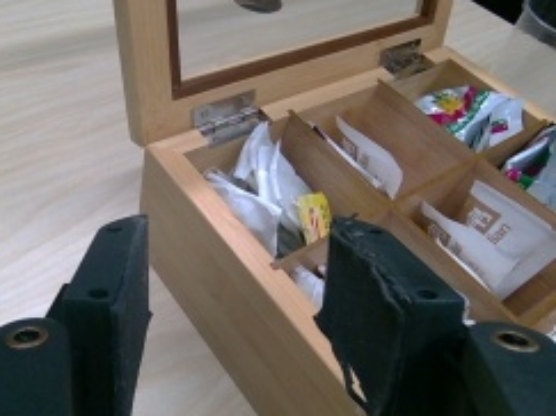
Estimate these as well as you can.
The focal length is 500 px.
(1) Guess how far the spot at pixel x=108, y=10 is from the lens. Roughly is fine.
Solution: 42 cm
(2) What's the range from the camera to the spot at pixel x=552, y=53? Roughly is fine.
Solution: 37 cm
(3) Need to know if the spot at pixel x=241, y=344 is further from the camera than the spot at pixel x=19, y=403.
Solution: yes
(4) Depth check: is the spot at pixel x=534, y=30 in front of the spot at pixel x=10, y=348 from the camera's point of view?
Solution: no
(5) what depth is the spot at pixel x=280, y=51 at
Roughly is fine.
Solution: 26 cm
